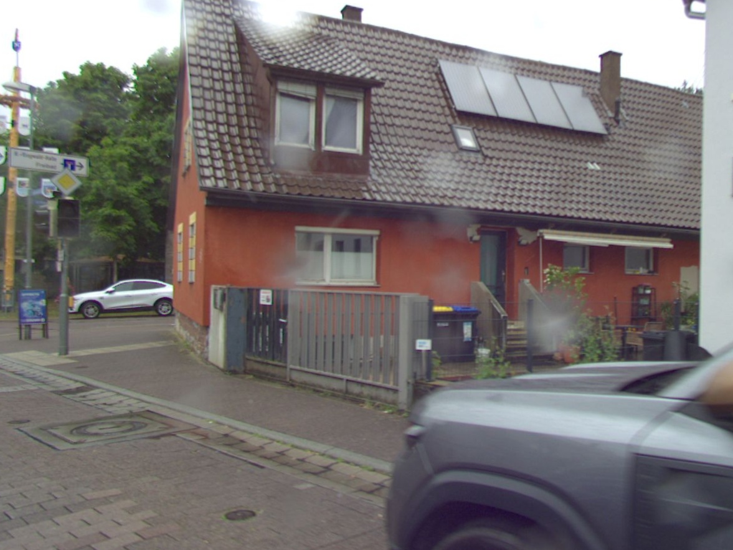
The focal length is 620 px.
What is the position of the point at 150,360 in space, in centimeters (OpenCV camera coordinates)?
(-412, 162, 1271)

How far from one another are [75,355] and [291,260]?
221 inches

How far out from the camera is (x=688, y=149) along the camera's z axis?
17929 mm

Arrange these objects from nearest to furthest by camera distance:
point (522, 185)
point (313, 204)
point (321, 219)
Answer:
point (313, 204) → point (321, 219) → point (522, 185)

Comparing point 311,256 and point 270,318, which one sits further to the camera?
point 311,256

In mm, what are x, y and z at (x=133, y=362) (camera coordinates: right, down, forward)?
(-4447, 1637, 12761)

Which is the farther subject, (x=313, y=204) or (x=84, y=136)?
(x=84, y=136)

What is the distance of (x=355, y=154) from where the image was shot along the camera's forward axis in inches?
496

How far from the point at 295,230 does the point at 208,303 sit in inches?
78.7

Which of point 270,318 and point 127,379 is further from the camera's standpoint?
point 127,379

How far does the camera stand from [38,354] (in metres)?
14.9

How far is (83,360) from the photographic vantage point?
13.3 m

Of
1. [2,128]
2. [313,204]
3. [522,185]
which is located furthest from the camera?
[2,128]

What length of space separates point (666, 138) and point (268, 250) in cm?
1300

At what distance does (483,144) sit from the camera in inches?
588

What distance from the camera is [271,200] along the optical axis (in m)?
11.1

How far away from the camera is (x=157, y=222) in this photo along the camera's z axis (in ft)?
116

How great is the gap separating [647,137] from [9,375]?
54.9 ft

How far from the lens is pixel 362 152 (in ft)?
41.2

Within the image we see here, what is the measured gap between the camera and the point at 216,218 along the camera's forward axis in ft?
37.6

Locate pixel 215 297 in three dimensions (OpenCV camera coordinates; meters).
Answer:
(-2.41, 0.35, 10.46)

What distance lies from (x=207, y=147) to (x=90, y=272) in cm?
3279

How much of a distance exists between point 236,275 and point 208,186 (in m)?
1.62
